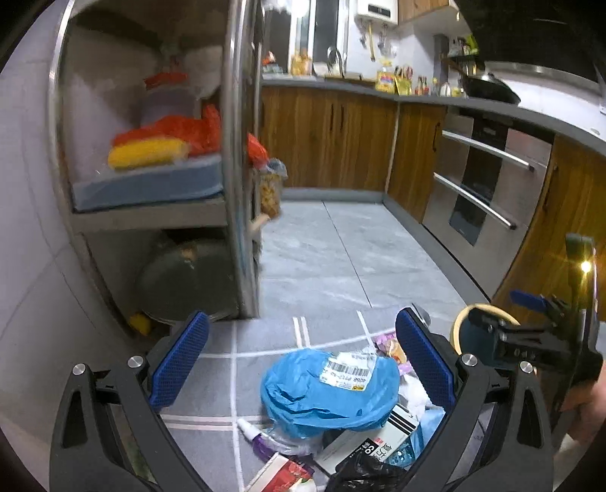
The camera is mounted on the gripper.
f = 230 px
What's the spatial distance between point 329,256 and point 401,174? I need it in cm.
Answer:
75.1 cm
Tell me how far into the scene point 207,377 sits, measured from the camera. I need it in cm.
Answer:
31.1 cm
Camera-to-point 492,167 range? I need it in cm.
Answer:
59.3 cm
closer one? point 149,324 / point 388,84
Answer:
point 149,324
